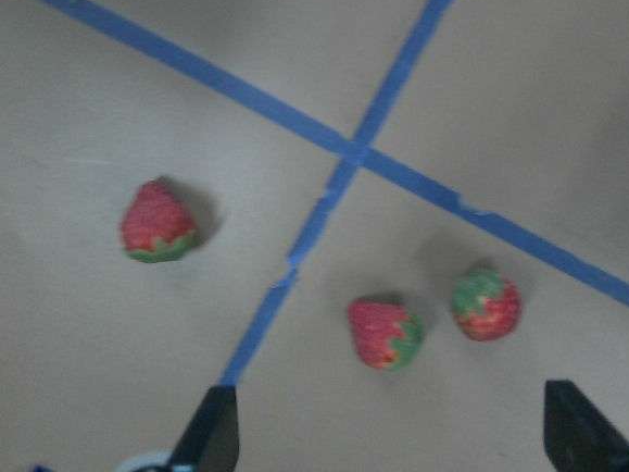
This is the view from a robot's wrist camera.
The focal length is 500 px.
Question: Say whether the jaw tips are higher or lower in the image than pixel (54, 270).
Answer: lower

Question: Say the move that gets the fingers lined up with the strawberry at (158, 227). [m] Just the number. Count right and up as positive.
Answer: (-0.094, +0.046)

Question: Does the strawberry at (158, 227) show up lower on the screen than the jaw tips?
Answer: no

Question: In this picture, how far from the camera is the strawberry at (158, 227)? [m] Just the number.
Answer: 0.214

